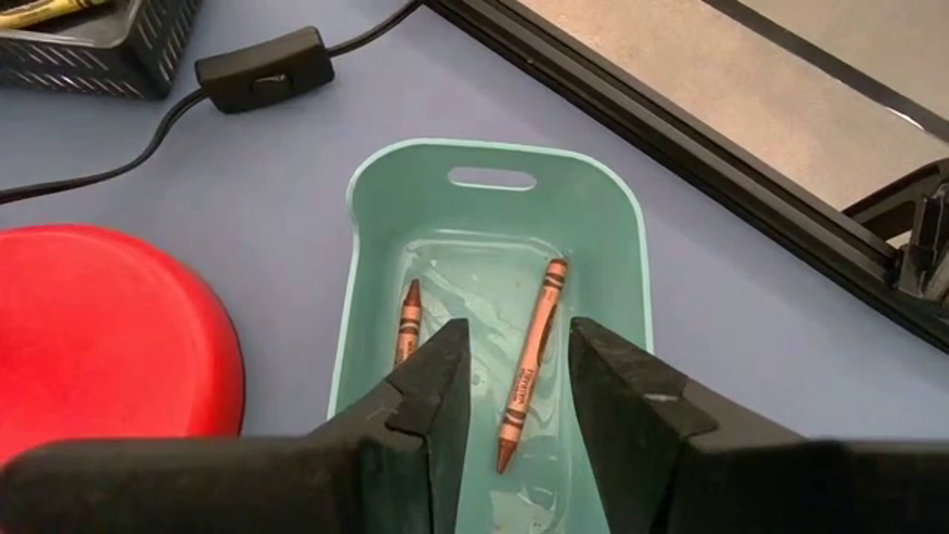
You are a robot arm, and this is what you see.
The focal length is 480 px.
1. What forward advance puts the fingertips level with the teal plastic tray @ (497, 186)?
That'd be 10.2 centimetres.
